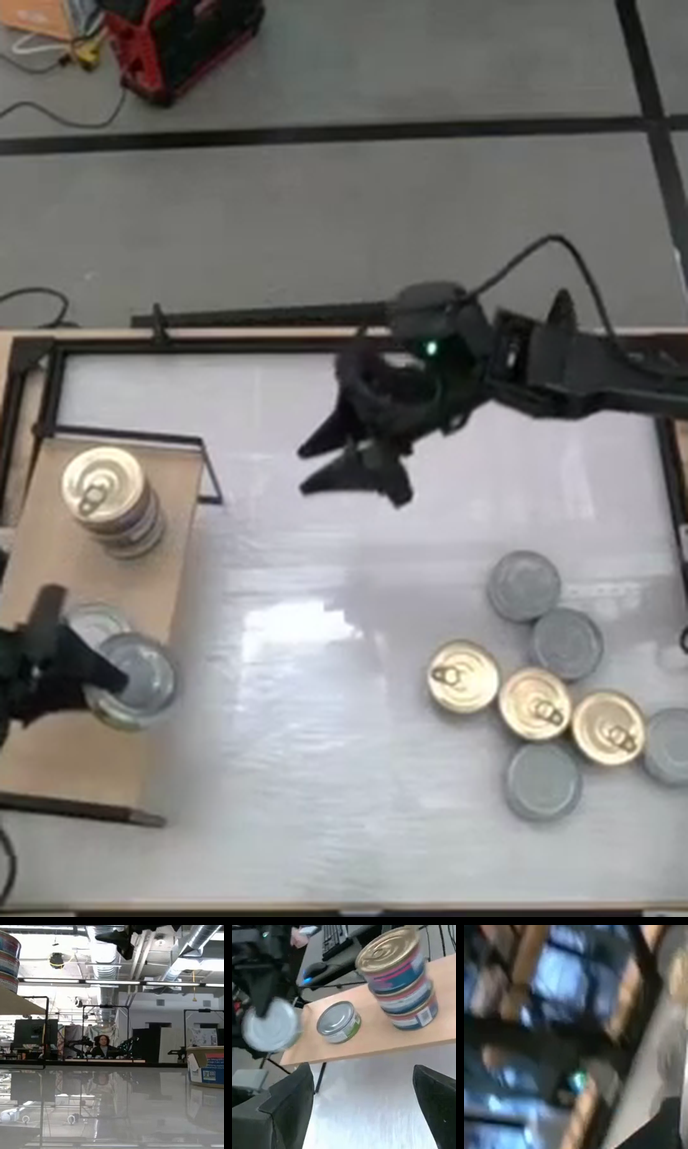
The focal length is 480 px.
depth reading for the surface at (638, 1096) = 30 in
greater camera distance (the surface at (682, 1037), the surface at (466, 1048)) = the surface at (466, 1048)
the surface at (582, 1127) depth = 37 in
